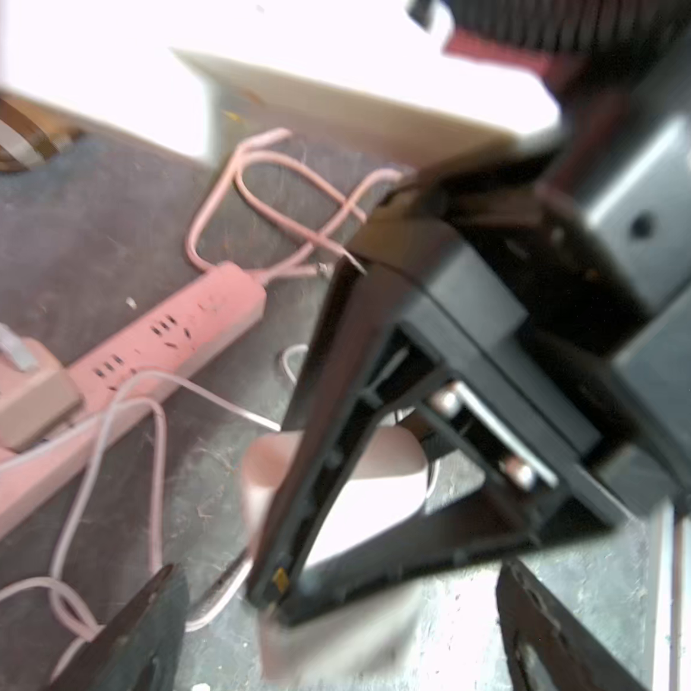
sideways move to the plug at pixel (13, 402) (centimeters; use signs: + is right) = -15
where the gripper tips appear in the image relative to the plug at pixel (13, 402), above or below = below
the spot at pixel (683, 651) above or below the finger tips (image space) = below
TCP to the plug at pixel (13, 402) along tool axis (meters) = 0.10
